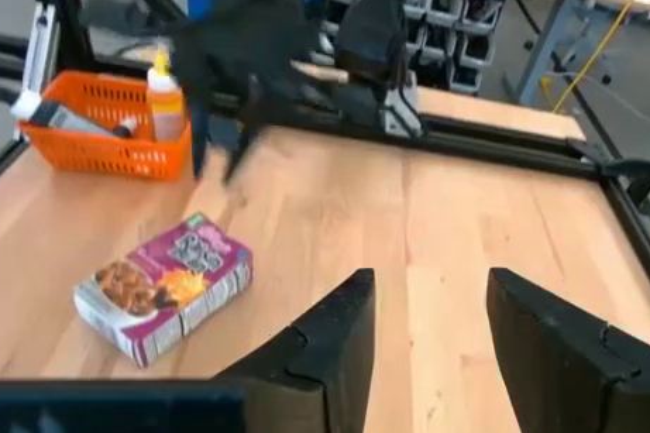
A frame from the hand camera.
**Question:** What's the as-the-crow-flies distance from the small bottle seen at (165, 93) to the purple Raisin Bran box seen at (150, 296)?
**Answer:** 23.6 cm

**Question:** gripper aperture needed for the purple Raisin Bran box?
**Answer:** 8.1 cm

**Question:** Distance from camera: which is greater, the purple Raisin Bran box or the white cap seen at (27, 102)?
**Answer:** the white cap

